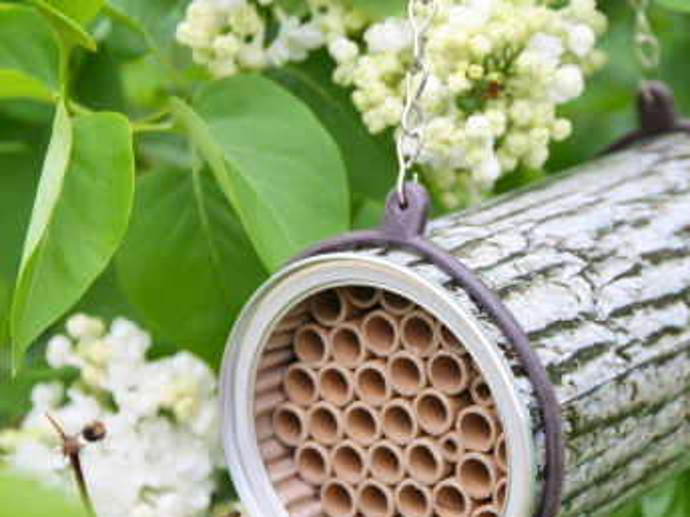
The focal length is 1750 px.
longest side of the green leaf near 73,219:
73 mm
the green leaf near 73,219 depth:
469 mm
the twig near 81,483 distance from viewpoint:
493 mm
